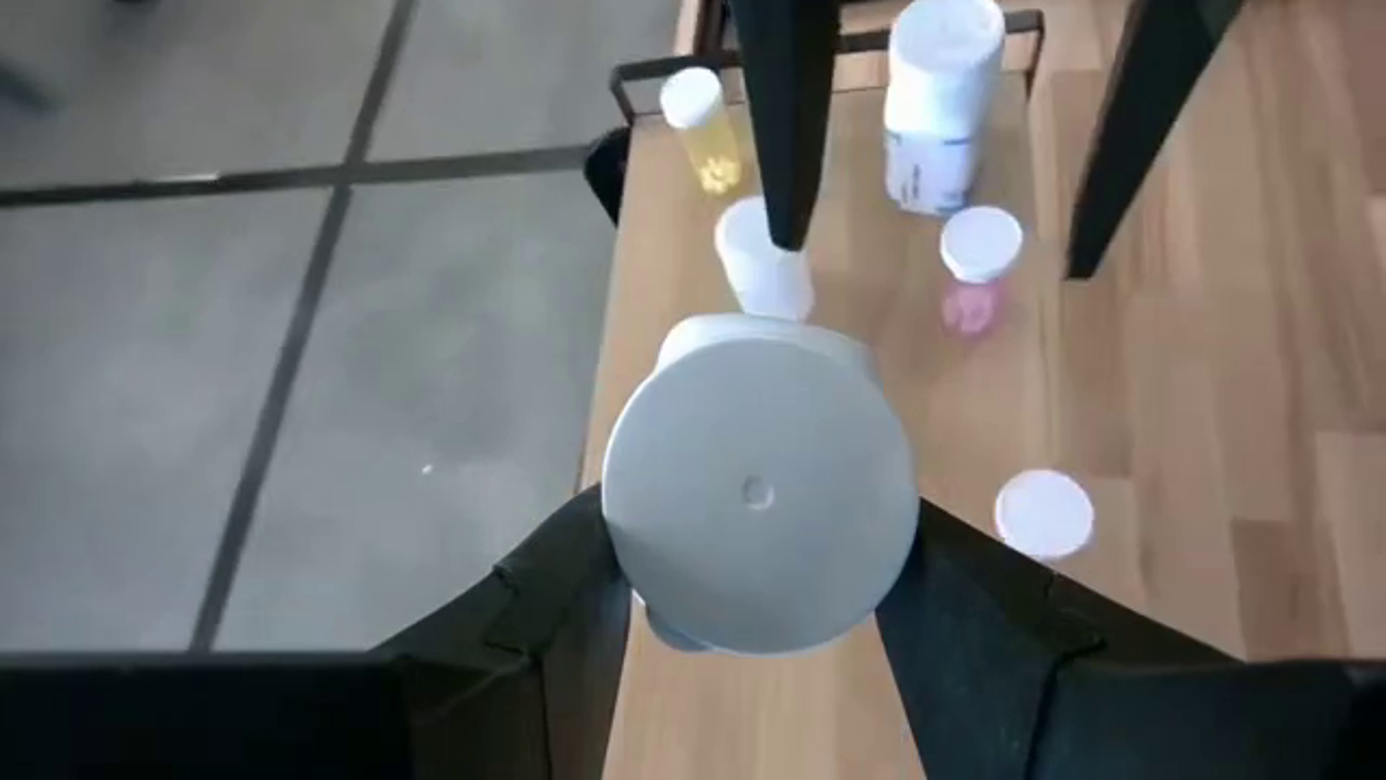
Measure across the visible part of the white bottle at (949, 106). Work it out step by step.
Physical size ≈ 3.6 cm
Edge pixels: (887, 101), (986, 109)
Apparent size = sqrt((986 - 887)^2 + (109 - 101)^2) = 99 px
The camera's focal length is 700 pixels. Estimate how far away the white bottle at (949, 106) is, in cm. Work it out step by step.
Distance = focal length * physical size / apparent size = 700 * 3.6 / 99 = 25.5 cm
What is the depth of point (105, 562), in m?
1.671
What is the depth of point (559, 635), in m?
0.064
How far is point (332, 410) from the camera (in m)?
1.633
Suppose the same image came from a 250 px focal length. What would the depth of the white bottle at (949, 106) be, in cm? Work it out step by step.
Distance = focal length * physical size / apparent size = 250 * 3.6 / 99 = 9.1 cm
